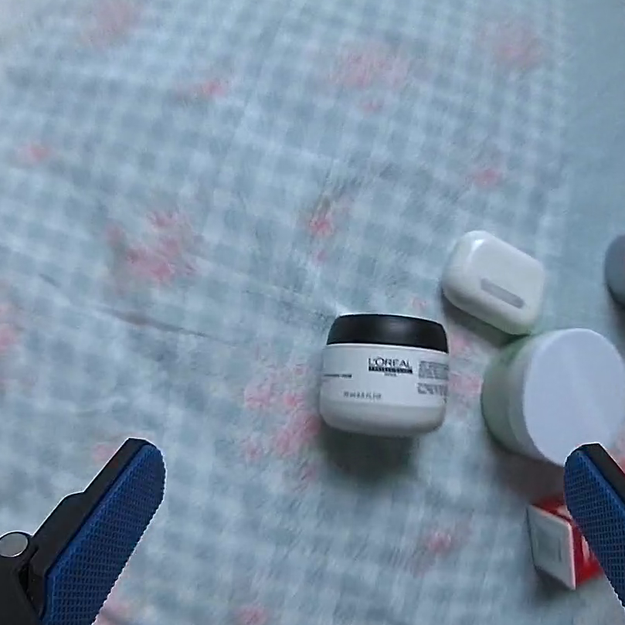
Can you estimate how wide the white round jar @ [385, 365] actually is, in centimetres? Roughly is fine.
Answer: About 5 cm.
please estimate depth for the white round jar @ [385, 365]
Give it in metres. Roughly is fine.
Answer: Close to 0.19 m.
